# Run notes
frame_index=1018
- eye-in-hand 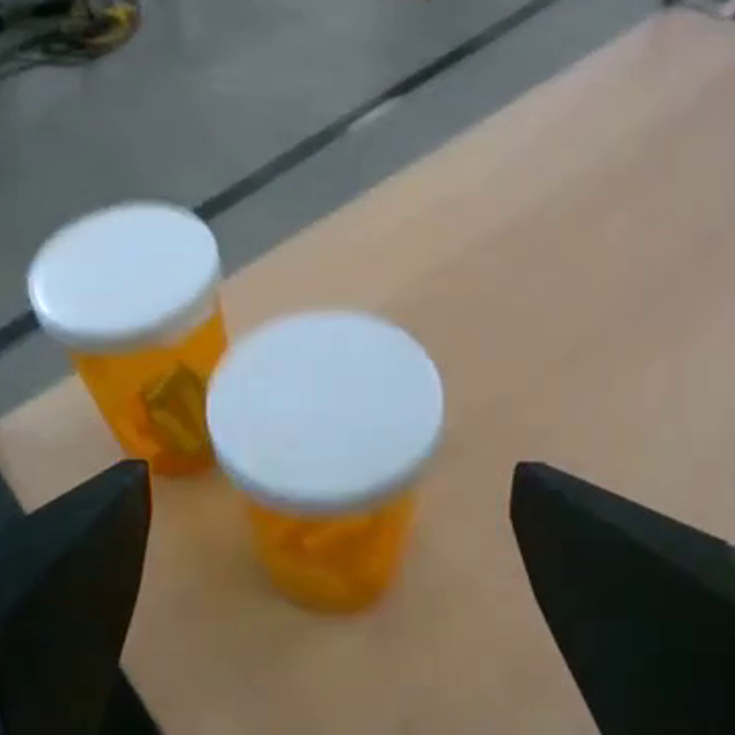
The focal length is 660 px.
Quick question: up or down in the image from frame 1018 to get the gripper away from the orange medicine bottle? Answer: down
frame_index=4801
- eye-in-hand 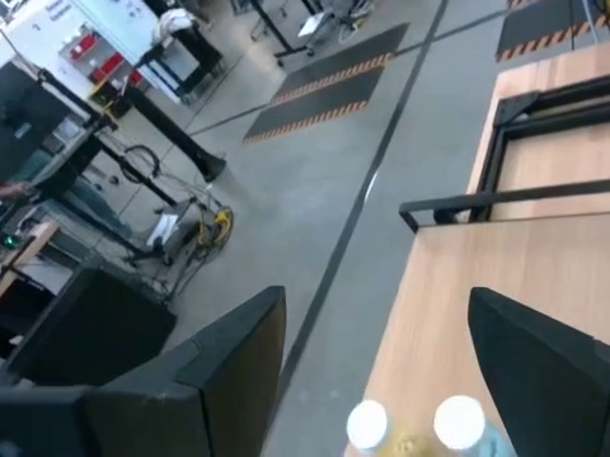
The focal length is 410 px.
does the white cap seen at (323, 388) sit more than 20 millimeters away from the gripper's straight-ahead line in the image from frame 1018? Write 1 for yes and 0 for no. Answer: 0
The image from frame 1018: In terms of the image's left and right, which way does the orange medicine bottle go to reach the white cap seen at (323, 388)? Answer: right
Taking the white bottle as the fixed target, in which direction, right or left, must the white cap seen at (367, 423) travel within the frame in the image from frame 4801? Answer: right
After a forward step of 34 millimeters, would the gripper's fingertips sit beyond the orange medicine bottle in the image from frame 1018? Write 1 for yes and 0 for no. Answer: 0
